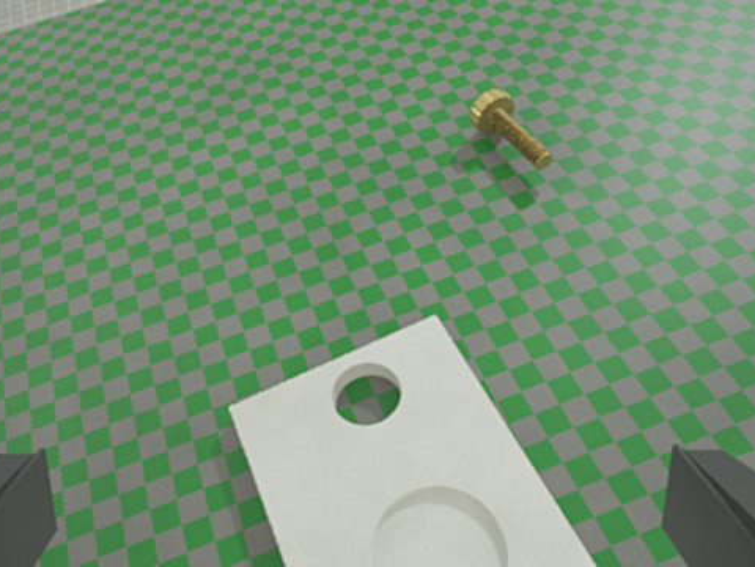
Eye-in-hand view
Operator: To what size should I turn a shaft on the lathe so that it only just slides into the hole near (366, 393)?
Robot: 0.9 inches
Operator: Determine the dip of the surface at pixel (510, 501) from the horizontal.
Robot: 0°
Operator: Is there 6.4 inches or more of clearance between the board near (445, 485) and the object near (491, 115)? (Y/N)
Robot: N
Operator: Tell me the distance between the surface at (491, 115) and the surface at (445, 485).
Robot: 6.4 inches
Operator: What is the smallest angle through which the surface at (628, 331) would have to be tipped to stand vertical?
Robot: 90°
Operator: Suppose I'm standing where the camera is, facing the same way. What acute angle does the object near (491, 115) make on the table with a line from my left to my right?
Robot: 62°
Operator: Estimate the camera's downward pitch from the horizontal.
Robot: 52°
